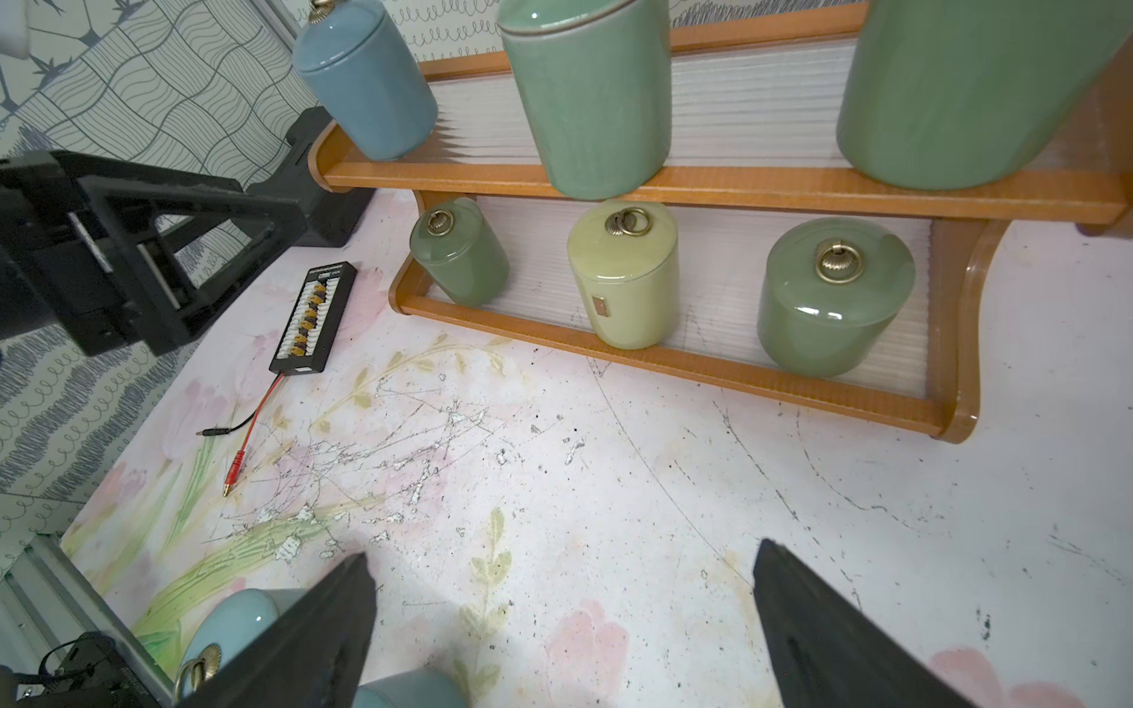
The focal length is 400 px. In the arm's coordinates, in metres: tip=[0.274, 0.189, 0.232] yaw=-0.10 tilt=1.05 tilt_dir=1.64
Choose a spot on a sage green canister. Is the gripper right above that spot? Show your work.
Sage green canister: pixel (454, 244)
Where the gripper would land: (652, 599)
Error right in the image ≈ -0.132 m
Error up in the image ≈ 0.247 m
Image right, in the arm's axes = (cos(yaw), sin(yaw)) = (cos(-0.10), sin(-0.10)) = (0.995, -0.100)
Image up, in the arm's axes = (-sin(yaw), cos(yaw)) = (0.100, 0.995)
Move = error right × image right + error up × image up = -0.132 × (0.995, -0.100) + 0.247 × (0.100, 0.995) = (-0.107, 0.259) m
Target = tip + move = (0.274, 0.189) + (-0.107, 0.259) = (0.167, 0.448) m
Distance to move = √((-0.107)² + 0.259²) = 0.280 m
Lined up (within 0.02 m)? 0.280 ≥ 0.02, so no
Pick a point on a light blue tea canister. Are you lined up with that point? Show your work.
Light blue tea canister: pixel (351, 57)
Where the gripper would land: (652, 599)
Error right in the image ≈ -0.142 m
Error up in the image ≈ 0.282 m
Image right, in the arm's axes = (cos(yaw), sin(yaw)) = (cos(-0.10), sin(-0.10)) = (0.995, -0.100)
Image up, in the arm's axes = (-sin(yaw), cos(yaw)) = (0.100, 0.995)
Move = error right × image right + error up × image up = -0.142 × (0.995, -0.100) + 0.282 × (0.100, 0.995) = (-0.113, 0.295) m
Target = tip + move = (0.274, 0.189) + (-0.113, 0.295) = (0.161, 0.484) m
Distance to move = √((-0.113)² + 0.295²) = 0.316 m
Lined up (within 0.02 m)? 0.316 ≥ 0.02, so no
